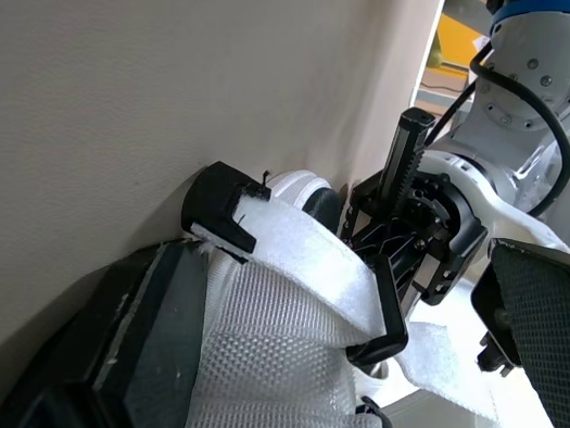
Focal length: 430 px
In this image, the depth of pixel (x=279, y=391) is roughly 9.1 cm.
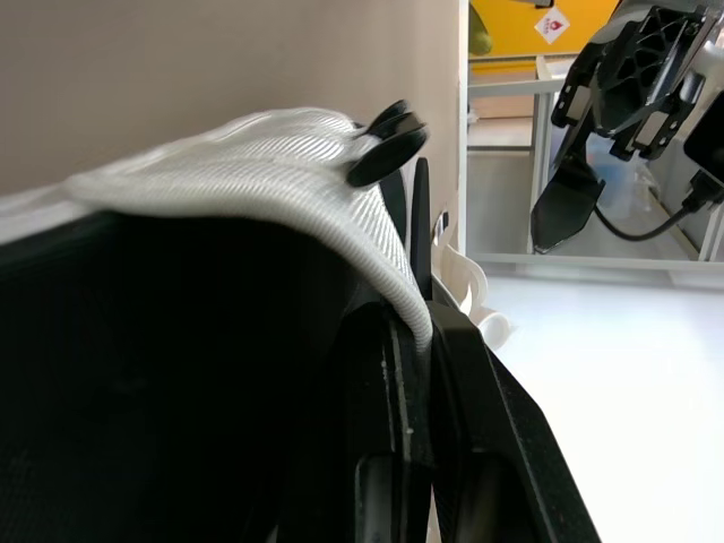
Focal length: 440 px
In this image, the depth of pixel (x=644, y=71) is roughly 18.1 cm.
